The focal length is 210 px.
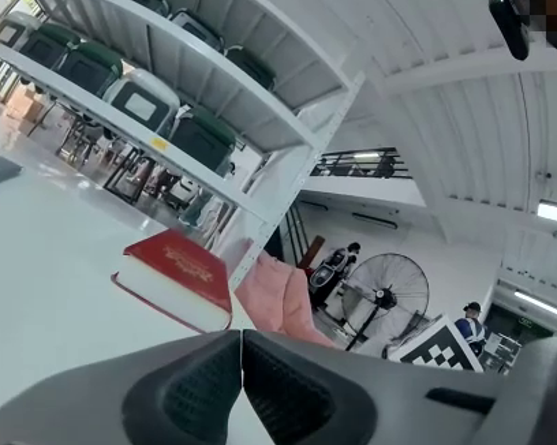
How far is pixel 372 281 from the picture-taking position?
6.540 feet

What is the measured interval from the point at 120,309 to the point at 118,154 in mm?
5109

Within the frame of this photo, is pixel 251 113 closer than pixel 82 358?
No

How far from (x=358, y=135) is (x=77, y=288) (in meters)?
5.933

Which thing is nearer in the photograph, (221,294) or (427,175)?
(221,294)

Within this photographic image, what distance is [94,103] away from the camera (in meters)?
0.531

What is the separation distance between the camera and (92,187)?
972 millimetres

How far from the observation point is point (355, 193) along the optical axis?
4.637 metres

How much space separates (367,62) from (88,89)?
90.26 inches

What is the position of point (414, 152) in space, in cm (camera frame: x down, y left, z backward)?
(-84.7, -166.7, -231.3)

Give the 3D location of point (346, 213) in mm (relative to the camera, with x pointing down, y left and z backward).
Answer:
(-241, -1811, -5543)

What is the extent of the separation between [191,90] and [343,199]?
469.0 cm

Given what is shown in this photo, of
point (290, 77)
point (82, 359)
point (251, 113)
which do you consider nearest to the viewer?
point (82, 359)

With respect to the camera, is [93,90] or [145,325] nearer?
[145,325]

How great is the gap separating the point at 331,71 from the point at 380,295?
1799 millimetres

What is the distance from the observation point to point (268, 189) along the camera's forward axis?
124.3 cm

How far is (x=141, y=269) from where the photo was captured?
233mm

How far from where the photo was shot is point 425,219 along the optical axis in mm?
3932

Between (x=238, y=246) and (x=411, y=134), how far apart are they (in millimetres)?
2414

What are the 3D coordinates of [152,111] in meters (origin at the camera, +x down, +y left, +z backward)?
(-0.515, 0.550, -0.761)

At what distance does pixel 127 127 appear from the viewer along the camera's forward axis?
614 millimetres

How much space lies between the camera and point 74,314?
131mm

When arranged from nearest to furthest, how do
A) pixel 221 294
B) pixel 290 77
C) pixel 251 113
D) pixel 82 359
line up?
pixel 82 359
pixel 221 294
pixel 251 113
pixel 290 77
